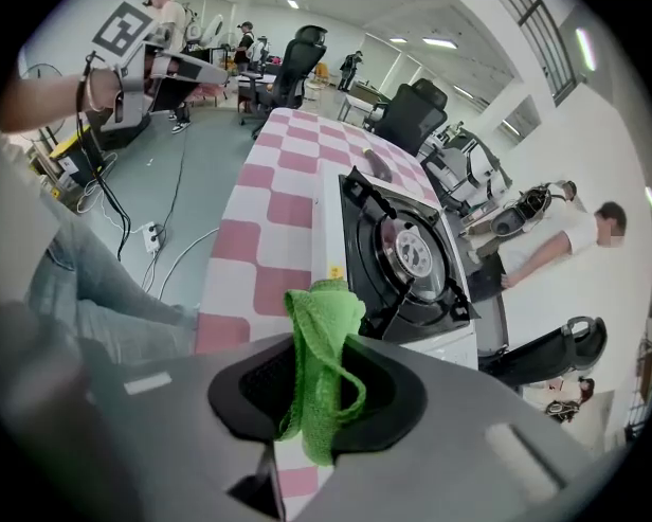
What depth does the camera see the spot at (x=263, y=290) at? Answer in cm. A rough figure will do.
I'd estimate 20 centimeters.
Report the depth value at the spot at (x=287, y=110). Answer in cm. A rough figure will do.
Roughly 40 centimeters.
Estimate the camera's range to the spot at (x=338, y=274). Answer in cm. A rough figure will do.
The spot at (x=338, y=274) sits about 15 centimeters away.
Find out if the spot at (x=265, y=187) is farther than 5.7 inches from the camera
yes
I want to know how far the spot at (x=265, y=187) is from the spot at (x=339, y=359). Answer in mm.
Approximately 277 millimeters.
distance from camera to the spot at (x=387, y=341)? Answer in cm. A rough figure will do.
14 centimeters from the camera.
